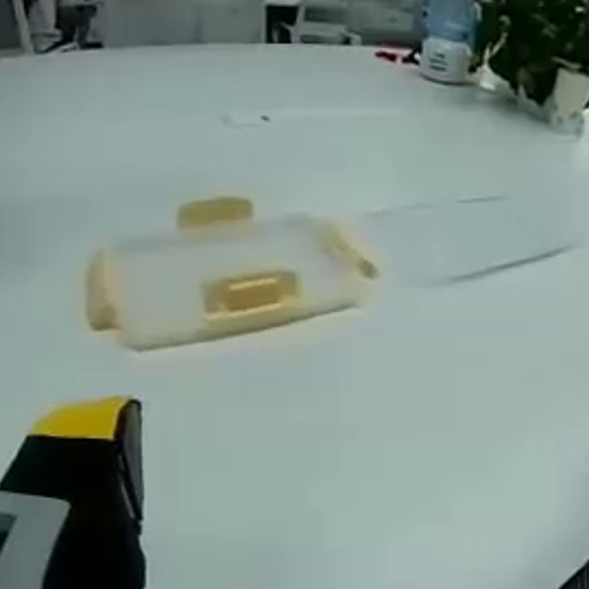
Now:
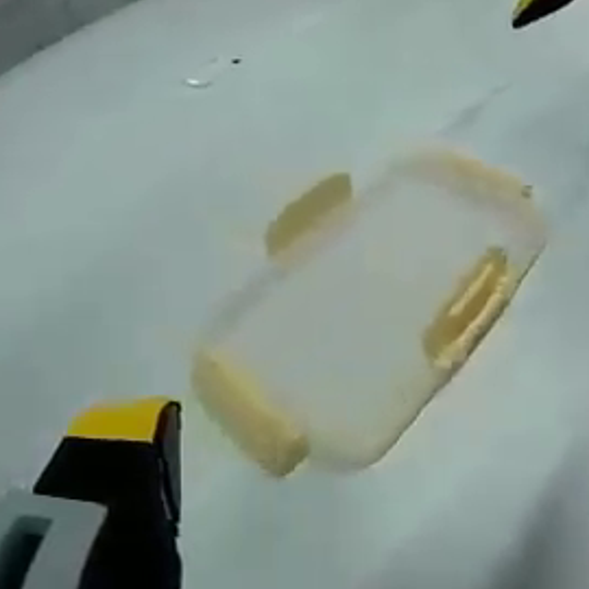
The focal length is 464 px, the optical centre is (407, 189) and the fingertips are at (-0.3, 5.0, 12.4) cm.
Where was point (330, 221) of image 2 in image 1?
[227, 227]
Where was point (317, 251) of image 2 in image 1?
[208, 241]
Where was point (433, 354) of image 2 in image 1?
[208, 309]
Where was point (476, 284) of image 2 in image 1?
[259, 282]
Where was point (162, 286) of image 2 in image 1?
[110, 219]
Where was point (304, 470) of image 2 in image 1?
[107, 334]
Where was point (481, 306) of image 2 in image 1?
[260, 302]
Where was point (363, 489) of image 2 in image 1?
[124, 359]
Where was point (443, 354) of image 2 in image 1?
[216, 314]
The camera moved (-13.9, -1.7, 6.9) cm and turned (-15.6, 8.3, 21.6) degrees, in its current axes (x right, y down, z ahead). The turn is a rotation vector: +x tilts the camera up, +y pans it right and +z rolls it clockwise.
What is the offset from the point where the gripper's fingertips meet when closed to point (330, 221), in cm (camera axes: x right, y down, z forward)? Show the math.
Match in image 1: (227, 227)
Lens distortion: small
Without the rotation = (227, 227) rotated by (15.6, -8.3, -21.6) degrees = (152, 182)
Parallax in x = 152 - 330 = -178 px
Pixels from centre = 152 - 407 = -255 px
Depth = (focal length * move right - pixels from centre * move ahead) / parallax = (464 * (-13.9) - (-255) * 6.9) / (-178) = (-6449.6 - (-1759.5)) / (-178) = -4690.1 / (-178) = 26.3 cm
Right of the camera = (x - centre x) * depth / focal length = (330 - 407) * 26.3 / 464 = -4.4 cm
Down from the camera = (y - centre y) * depth / focal length = (221 - 189) * 26.3 / 464 = 1.8 cm
Offset = (right, down, depth) - fingertips = (-4.4, 1.8, 26.3) - (-0.3, 5.0, 12.4) = (-4.1, -3.2, 13.9) cm
Between the fingers? no
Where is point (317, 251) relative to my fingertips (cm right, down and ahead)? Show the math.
Match in image 1: (208, 241)
Lens distortion: too large to triangulate
Depth ≈ 24.7 cm
Right of the camera = (x - centre x) * depth / focal length = (317 - 407) * 24.7 / 464 = -4.8 cm
Down from the camera = (y - centre y) * depth / focal length = (251 - 189) * 24.7 / 464 = 3.3 cm
Offset = (right, down, depth) - fingertips = (-4.8, 3.3, 24.7) - (-0.3, 5.0, 12.4) = (-4.5, -1.7, 12.3) cm
Between the fingers? no
